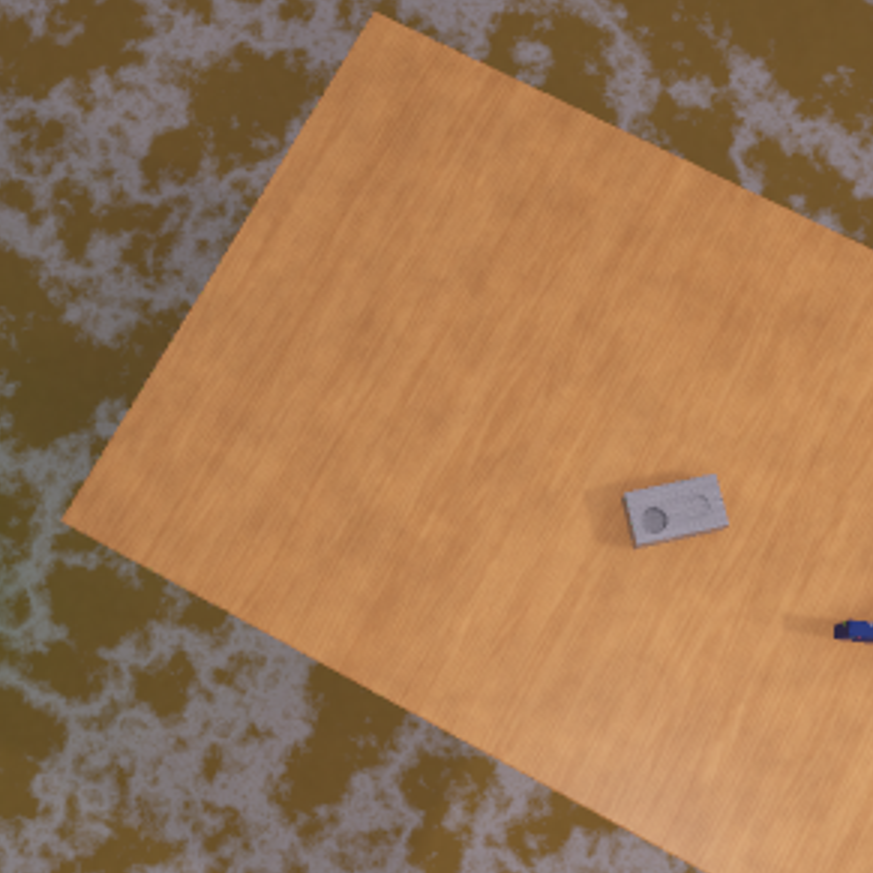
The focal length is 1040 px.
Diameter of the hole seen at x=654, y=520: 3.0 centimeters
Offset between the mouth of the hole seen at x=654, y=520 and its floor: 1.8 centimeters
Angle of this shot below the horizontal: 74 deg
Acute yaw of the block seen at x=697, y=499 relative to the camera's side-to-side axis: 11 deg
